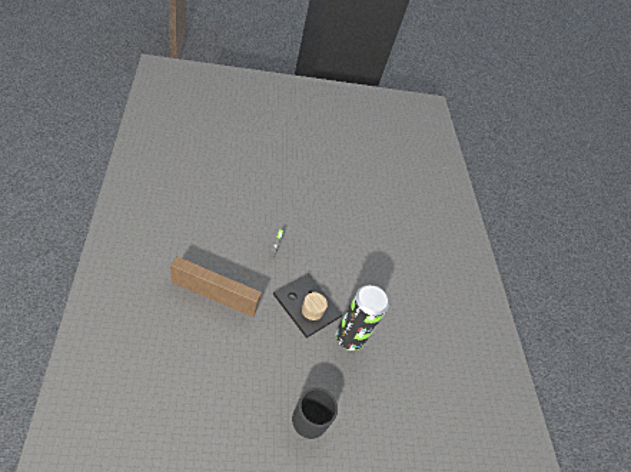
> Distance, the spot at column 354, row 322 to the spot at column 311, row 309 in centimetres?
9.0
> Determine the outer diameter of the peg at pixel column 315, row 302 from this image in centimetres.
4.0
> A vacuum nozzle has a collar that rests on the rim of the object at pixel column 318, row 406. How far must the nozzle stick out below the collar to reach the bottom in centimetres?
5.9
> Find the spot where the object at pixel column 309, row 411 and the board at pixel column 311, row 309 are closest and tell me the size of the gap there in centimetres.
10.9
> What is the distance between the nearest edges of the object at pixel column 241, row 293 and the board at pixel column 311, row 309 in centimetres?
3.8
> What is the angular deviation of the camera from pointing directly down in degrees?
40
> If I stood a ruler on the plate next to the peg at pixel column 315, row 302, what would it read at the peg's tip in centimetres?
2.6
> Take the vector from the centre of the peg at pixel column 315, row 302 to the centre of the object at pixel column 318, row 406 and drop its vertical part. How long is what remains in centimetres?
18.8
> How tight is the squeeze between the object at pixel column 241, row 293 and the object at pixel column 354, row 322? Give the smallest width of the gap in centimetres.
14.1
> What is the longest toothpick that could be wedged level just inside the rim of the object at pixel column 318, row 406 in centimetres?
5.0
